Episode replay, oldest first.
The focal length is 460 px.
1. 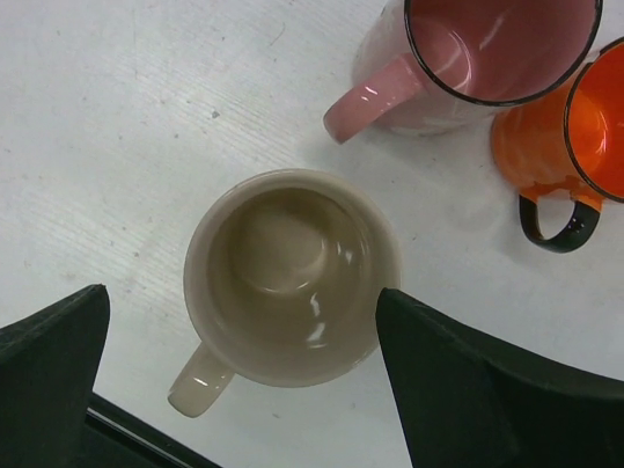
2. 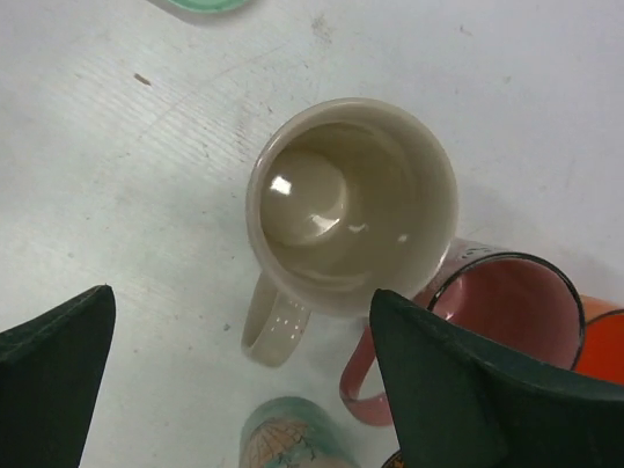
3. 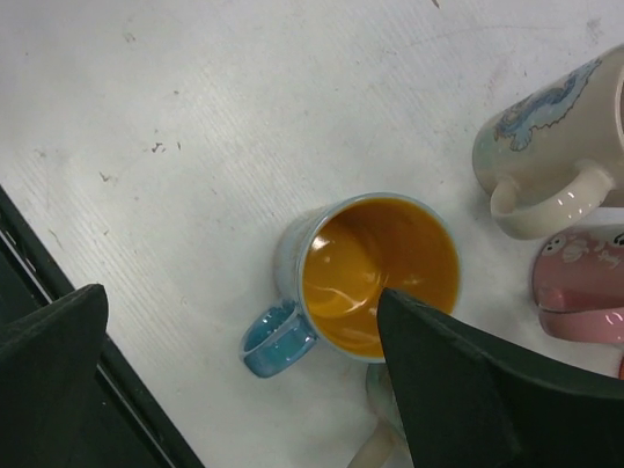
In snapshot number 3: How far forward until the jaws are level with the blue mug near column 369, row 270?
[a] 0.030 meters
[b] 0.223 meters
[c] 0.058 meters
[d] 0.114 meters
d
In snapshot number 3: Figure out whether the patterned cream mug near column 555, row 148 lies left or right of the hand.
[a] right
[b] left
a
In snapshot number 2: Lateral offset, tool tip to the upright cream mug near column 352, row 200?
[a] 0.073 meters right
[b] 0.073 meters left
a
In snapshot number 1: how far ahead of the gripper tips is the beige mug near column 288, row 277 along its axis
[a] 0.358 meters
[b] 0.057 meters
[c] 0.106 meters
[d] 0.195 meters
c
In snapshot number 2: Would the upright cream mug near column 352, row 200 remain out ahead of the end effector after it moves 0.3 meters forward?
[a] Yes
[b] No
b
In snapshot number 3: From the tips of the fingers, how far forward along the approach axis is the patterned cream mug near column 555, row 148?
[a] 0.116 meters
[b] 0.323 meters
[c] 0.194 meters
a
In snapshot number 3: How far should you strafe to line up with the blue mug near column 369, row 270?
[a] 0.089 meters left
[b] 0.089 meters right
b
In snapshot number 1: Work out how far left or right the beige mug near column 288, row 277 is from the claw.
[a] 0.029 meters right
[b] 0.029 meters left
a
